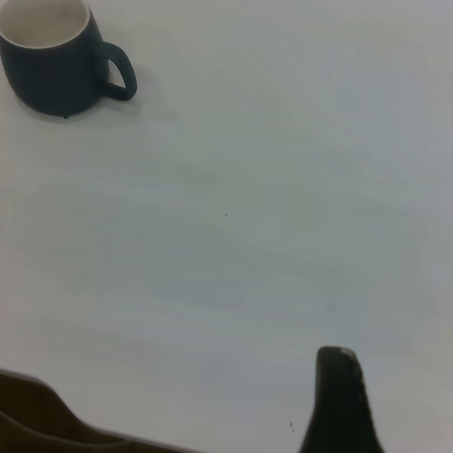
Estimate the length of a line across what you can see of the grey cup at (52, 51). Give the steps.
Physical size ≈ 9.2 cm
Endpoints: (2, 66), (101, 37)
Apparent size = √((101 − 2)² + (66 − 37)²) = 103 px
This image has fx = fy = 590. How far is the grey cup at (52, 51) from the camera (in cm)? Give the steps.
Depth = focal length × physical size ÷ apparent size = 590 × 9.2 ÷ 103 = 52.7 cm
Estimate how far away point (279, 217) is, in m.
0.531
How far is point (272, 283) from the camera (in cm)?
50.0
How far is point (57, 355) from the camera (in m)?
0.466
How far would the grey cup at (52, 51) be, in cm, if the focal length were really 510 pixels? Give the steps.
Depth = focal length × physical size ÷ apparent size = 510 × 9.2 ÷ 103 = 45.6 cm
